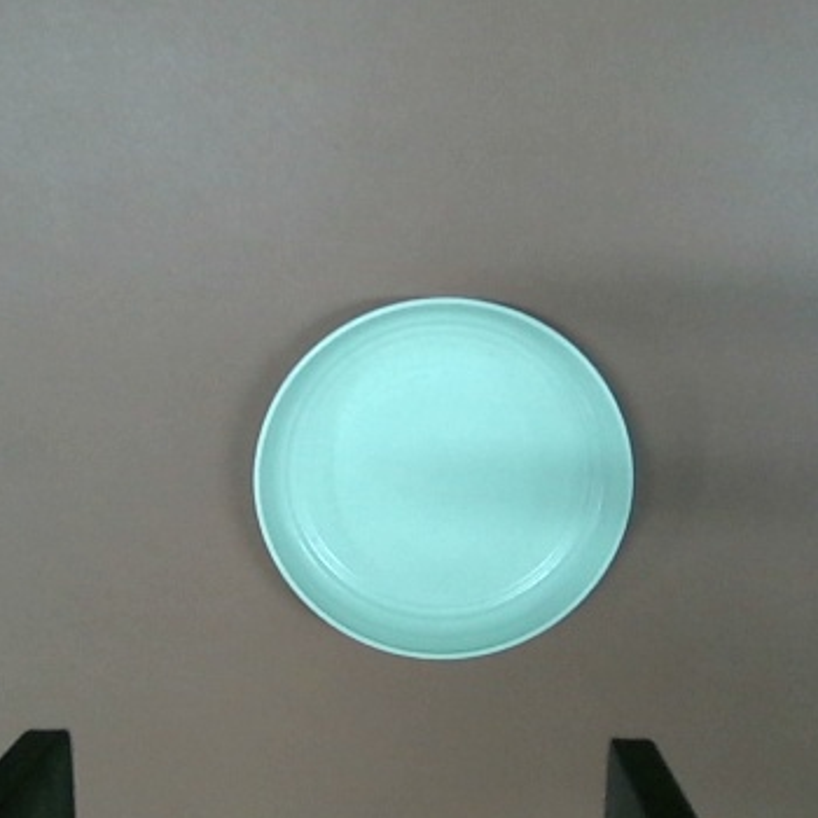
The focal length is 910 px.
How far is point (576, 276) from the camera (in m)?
0.477
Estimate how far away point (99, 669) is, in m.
0.538
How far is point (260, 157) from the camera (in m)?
0.463
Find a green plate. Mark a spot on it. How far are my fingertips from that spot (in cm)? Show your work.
Where the fingertips would meet: pixel (342, 782), depth ≈ 16.4 cm
Green plate: pixel (442, 475), depth ≈ 50.2 cm
Forward = object depth − fingertip depth = 50.2 − 16.4 = 33.8 cm
Right of the fingertips ≈ 3.4 cm
Down from the fingertips ≈ -4.3 cm
Straight-line distance = √(forward² + right² + down²) = √(33.8² + 3.4² + (-4.3)²) = 34.2 cm
